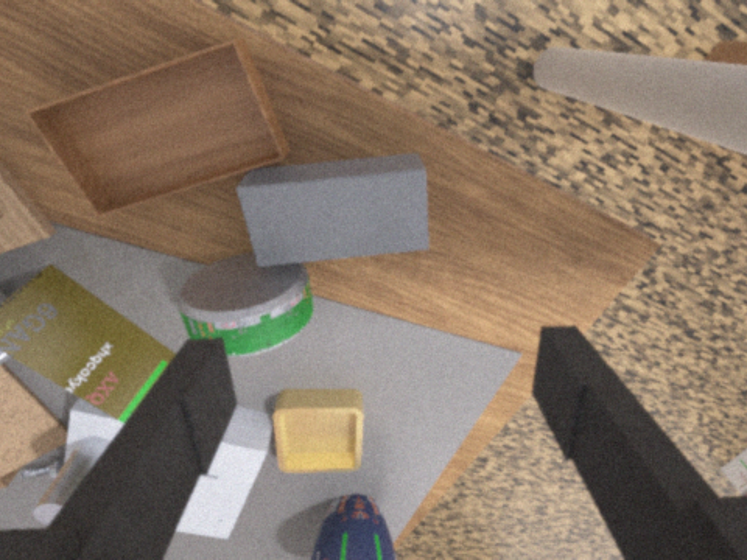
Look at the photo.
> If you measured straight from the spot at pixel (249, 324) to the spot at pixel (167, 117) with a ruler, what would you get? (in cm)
14.3 cm
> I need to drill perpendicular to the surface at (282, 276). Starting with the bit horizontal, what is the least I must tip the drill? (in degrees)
0°
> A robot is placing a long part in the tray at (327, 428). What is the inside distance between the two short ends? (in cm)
7.8 cm
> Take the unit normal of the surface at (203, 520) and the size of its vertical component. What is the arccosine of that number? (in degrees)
0°
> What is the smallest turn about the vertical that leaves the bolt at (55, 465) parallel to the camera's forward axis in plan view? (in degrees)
82°
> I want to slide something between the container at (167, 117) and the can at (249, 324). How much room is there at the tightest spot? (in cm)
5.3 cm
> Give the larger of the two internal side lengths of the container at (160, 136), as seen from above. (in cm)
12.6 cm
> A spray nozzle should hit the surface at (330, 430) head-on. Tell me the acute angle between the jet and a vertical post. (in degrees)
0°
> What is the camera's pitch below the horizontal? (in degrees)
59°
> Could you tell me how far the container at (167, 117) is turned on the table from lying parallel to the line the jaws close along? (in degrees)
15°
